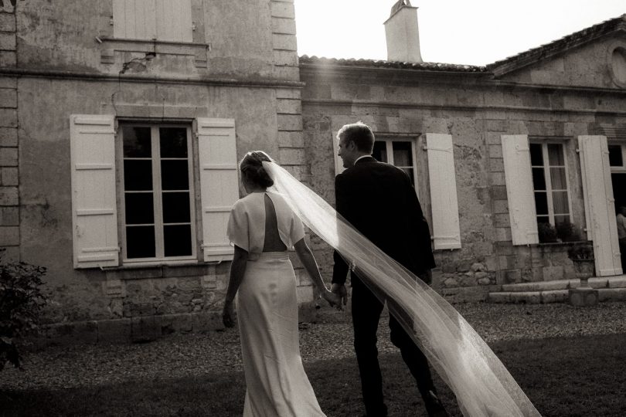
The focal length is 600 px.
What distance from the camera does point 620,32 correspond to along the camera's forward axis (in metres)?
12.0

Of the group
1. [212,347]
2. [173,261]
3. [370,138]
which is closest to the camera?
[370,138]

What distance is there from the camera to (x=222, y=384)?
195 inches

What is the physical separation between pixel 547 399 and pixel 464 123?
7.43 meters

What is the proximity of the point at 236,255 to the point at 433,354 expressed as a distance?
1.24m

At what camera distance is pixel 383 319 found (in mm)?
9406

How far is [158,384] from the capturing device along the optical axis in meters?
5.15

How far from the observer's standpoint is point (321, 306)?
9.41m

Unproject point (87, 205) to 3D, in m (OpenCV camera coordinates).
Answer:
(-3.05, -0.04, 8.05)

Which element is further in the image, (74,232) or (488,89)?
(488,89)

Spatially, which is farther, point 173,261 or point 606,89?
point 606,89

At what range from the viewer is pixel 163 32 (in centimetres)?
873

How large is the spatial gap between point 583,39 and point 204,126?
7.76 m

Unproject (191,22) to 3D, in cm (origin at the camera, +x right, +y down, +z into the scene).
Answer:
(-181, -278, 885)

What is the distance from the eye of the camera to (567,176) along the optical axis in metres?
11.3

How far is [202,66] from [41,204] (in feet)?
9.84

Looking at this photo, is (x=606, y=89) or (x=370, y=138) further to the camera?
(x=606, y=89)

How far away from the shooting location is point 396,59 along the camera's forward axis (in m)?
14.6

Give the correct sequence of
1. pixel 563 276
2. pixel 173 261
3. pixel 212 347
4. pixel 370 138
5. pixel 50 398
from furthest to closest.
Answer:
pixel 563 276, pixel 173 261, pixel 212 347, pixel 50 398, pixel 370 138

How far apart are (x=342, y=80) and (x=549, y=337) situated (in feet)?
17.7

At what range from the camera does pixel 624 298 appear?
9.45 m

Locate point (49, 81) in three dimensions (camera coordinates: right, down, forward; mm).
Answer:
(-3597, -1733, 8109)

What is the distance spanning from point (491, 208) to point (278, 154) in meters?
4.16
